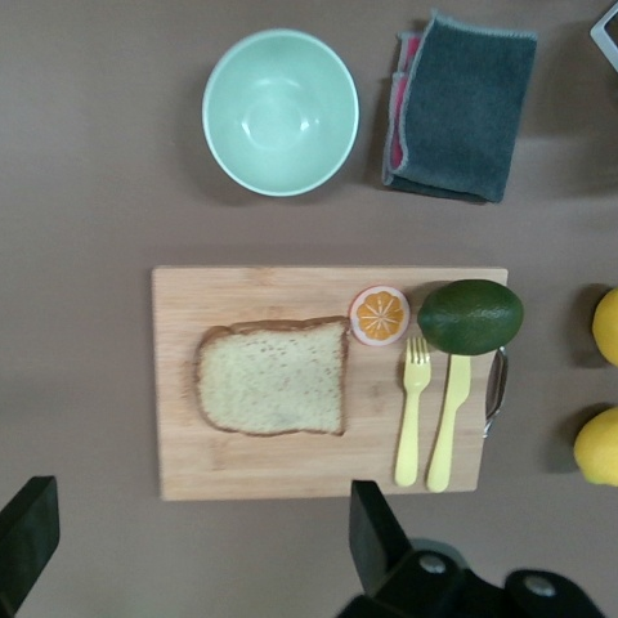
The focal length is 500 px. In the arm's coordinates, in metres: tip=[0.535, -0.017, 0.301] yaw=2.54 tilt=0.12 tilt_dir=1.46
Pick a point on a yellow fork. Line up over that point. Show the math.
Yellow fork: pixel (416, 359)
Where the gripper would land: (207, 304)
Error right in the image ≈ 0.197 m
Error up in the image ≈ -0.058 m
Image right, in the arm's axes = (cos(yaw), sin(yaw)) = (cos(2.54), sin(2.54)) = (-0.824, 0.566)
Image up, in the arm's axes = (-sin(yaw), cos(yaw)) = (-0.566, -0.824)
Move = error right × image right + error up × image up = 0.197 × (-0.824, 0.566) + (-0.058) × (-0.566, -0.824) = (-0.130, 0.159) m
Target = tip + move = (0.535, -0.017) + (-0.130, 0.159) = (0.405, 0.142) m
Distance to move = √((-0.130)² + 0.159²) = 0.205 m
Lined up already (within 0.02 m)? 0.205 ≥ 0.02, so no
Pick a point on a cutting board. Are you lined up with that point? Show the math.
Cutting board: pixel (207, 464)
Where the gripper would land: (207, 304)
Error right in the image ≈ -0.005 m
Error up in the image ≈ -0.165 m
Image right, in the arm's axes = (cos(yaw), sin(yaw)) = (cos(2.54), sin(2.54)) = (-0.824, 0.566)
Image up, in the arm's axes = (-sin(yaw), cos(yaw)) = (-0.566, -0.824)
Move = error right × image right + error up × image up = -0.005 × (-0.824, 0.566) + (-0.165) × (-0.566, -0.824) = (0.098, 0.133) m
Target = tip + move = (0.535, -0.017) + (0.098, 0.133) = (0.633, 0.116) m
Distance to move = √(0.098² + 0.133²) = 0.165 m
Lined up (within 0.02 m)? 0.165 ≥ 0.02, so no
